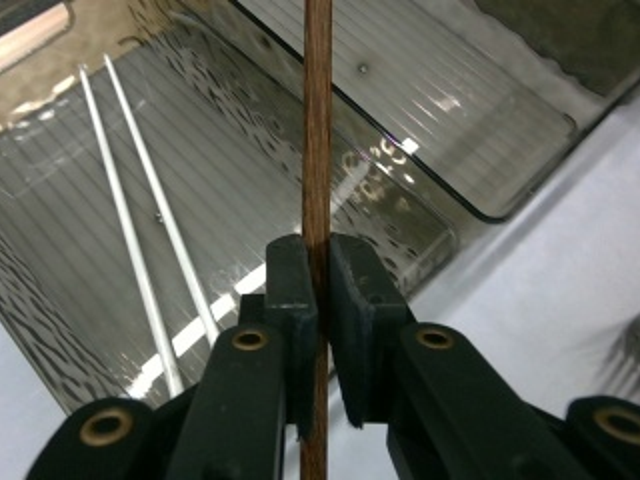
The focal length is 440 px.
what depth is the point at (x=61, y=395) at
Looks like 147 mm.

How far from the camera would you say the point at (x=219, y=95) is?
Close to 266 mm.

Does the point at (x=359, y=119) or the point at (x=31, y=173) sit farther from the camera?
I'd go with the point at (x=31, y=173).

